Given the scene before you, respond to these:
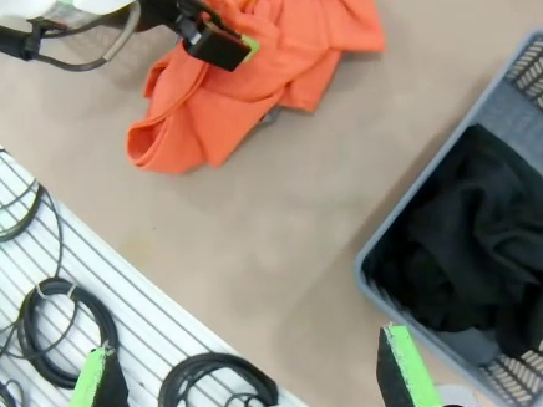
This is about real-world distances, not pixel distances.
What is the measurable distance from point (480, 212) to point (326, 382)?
0.857ft

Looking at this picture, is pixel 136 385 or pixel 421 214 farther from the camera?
pixel 136 385

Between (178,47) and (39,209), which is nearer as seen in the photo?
(178,47)

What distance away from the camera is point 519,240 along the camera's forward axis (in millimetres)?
334

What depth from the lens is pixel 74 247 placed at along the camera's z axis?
2.202 ft

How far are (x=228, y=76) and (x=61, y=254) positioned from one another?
0.424 m

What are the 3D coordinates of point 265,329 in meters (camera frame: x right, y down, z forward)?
(-0.006, 0.137, 0.484)

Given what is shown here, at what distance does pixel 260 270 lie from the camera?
19.25 inches

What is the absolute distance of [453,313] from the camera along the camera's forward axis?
37.8cm

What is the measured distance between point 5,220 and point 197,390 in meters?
0.432

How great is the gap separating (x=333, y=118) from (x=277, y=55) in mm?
101

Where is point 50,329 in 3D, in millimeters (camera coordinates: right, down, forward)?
(-363, 199, 663)

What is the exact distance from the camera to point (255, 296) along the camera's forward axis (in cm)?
48.8

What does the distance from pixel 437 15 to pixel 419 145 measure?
16.4 centimetres

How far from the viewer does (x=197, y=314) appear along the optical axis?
495 mm

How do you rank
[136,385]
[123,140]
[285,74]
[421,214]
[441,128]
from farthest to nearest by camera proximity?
[136,385]
[123,140]
[441,128]
[285,74]
[421,214]

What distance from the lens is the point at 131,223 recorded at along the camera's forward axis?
51.0 centimetres

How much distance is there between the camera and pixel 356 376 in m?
0.470

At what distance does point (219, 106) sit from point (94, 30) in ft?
0.777

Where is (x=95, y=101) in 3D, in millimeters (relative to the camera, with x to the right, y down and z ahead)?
(-217, -129, 525)

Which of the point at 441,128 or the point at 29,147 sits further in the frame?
the point at 29,147

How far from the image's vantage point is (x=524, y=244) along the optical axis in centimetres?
33.3

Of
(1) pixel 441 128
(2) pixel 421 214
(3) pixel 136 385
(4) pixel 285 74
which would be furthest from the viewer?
(3) pixel 136 385
